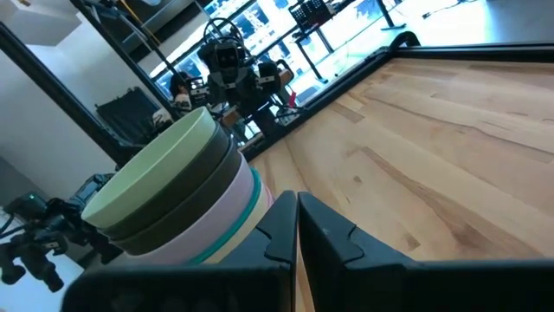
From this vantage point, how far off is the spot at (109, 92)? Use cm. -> 412.5 cm
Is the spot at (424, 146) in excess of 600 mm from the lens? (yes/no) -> no
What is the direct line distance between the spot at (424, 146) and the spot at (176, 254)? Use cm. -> 33.3 cm
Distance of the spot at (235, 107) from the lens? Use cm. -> 70.4 cm
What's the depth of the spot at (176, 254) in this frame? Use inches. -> 9.4 in
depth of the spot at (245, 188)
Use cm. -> 25.6 cm
